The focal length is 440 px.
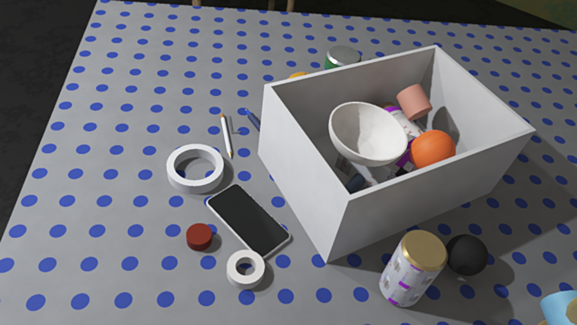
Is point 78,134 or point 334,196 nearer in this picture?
point 334,196

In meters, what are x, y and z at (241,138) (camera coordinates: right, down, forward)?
(-0.094, -0.047, 0.883)

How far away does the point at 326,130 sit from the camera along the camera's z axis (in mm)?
902

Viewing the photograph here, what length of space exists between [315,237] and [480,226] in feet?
1.034

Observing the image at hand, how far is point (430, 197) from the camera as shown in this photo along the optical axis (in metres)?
0.730

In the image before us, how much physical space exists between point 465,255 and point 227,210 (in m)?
0.391

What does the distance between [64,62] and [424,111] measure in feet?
5.682

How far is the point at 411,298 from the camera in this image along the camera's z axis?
65.6 centimetres

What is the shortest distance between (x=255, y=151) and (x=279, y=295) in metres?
0.298

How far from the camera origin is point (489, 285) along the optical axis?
72.7 centimetres

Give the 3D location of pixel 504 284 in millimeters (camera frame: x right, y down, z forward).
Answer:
(357, 202, 731)

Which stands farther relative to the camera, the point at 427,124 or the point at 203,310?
the point at 427,124

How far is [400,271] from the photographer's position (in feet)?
2.051

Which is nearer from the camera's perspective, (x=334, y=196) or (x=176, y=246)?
(x=334, y=196)

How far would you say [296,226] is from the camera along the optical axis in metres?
0.760

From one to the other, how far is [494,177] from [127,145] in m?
0.685

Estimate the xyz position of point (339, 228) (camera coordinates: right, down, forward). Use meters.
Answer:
(0.075, 0.096, 0.644)

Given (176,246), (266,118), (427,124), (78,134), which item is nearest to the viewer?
(176,246)

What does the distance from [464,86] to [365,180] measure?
0.261m

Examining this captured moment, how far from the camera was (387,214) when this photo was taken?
2.271 ft

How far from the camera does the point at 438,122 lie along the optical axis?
0.925 m

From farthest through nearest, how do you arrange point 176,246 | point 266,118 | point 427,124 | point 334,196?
point 427,124
point 266,118
point 176,246
point 334,196

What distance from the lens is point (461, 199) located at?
0.812m
